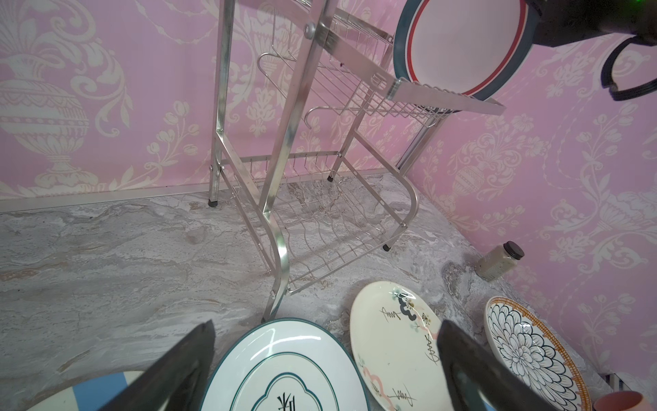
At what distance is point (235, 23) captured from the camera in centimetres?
33.0

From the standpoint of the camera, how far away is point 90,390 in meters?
0.22

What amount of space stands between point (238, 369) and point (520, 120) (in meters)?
0.82

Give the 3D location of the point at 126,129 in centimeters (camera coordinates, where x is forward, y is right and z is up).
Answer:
(34.7, -30.1, 10.2)

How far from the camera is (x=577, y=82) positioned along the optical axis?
1.765 ft

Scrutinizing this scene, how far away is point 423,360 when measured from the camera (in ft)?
1.27

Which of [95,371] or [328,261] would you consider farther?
[328,261]

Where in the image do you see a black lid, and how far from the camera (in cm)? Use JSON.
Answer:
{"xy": [514, 251], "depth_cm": 54.6}

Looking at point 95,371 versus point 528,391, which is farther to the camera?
point 95,371

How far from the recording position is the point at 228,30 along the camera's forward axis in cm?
27.9

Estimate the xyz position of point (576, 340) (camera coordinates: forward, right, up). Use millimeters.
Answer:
(592, 645, -334)

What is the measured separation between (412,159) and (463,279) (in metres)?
0.33

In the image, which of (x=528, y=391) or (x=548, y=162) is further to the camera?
(x=548, y=162)

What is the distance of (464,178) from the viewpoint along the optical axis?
748 mm

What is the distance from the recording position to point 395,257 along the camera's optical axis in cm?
53.0

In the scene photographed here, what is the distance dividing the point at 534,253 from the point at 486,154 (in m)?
0.29

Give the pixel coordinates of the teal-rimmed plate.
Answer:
(459, 46)

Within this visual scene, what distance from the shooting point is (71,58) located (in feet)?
0.89

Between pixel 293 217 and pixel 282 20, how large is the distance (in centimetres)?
32.4
